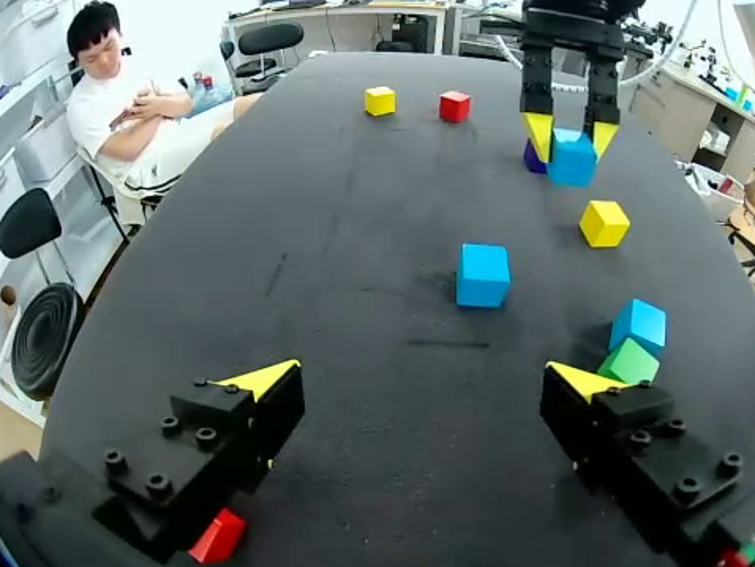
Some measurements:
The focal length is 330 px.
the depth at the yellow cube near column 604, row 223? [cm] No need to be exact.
25

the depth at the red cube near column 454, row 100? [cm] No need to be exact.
39

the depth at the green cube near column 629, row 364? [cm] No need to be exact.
16

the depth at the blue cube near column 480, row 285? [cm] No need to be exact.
21

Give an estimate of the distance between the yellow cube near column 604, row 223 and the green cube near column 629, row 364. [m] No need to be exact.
0.13

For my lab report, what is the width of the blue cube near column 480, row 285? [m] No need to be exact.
0.03

